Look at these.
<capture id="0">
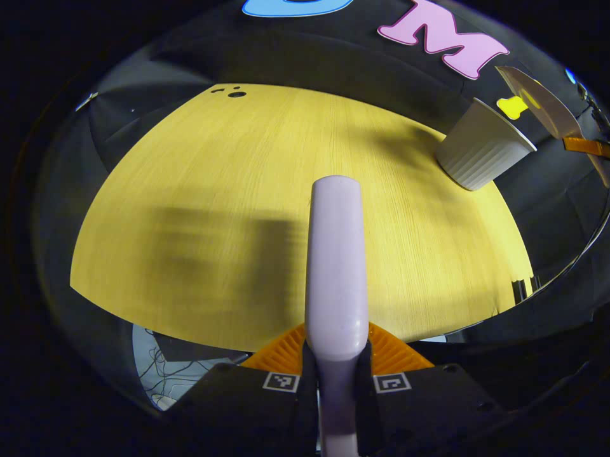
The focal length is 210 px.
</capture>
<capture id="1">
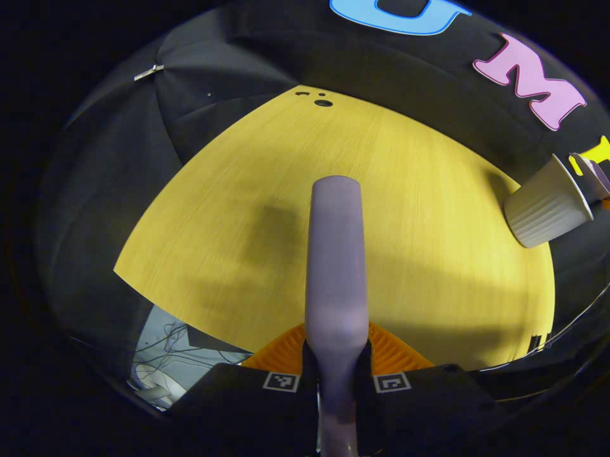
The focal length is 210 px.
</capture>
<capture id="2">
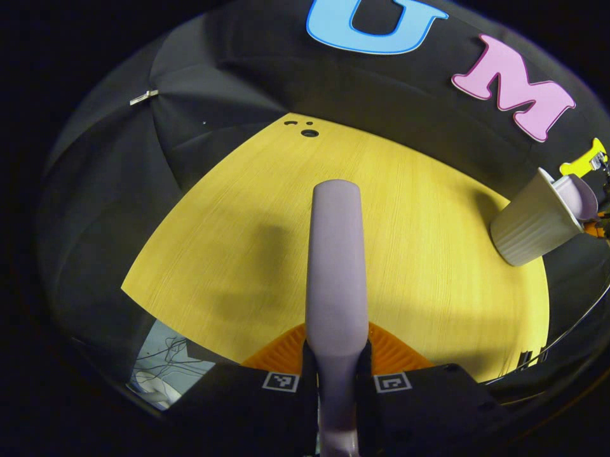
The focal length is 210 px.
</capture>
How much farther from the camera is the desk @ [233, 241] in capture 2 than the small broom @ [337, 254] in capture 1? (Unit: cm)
20.6 cm.
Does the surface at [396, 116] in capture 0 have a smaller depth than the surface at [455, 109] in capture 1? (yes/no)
No.
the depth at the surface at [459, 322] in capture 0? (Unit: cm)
Approx. 21.0 cm.
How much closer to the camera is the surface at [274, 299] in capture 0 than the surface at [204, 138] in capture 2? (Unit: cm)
43.6 cm.
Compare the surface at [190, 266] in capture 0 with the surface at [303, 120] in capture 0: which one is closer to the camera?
The surface at [190, 266] in capture 0.
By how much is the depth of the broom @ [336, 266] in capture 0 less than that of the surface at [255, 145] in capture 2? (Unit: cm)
39.1 cm.
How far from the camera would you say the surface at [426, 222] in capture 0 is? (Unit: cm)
Approx. 30.1 cm.
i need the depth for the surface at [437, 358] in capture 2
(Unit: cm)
Approx. 20.9 cm.
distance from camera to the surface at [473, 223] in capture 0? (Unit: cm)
Approx. 33.0 cm.
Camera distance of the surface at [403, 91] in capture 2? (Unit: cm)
Approx. 37.8 cm.
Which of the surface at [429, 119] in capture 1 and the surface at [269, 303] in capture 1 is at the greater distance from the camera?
The surface at [429, 119] in capture 1.
